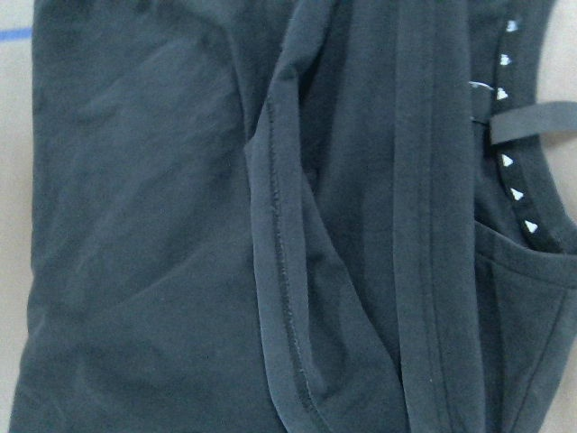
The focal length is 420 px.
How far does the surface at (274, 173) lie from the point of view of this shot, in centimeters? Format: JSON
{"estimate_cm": 24.9}

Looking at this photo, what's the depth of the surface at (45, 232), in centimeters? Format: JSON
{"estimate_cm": 31.6}

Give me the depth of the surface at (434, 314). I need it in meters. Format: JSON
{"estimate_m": 0.222}

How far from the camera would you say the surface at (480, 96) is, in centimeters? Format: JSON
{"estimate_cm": 23.8}

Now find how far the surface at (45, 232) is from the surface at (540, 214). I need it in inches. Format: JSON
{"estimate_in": 13.1}

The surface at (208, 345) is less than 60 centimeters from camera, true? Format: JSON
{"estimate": true}

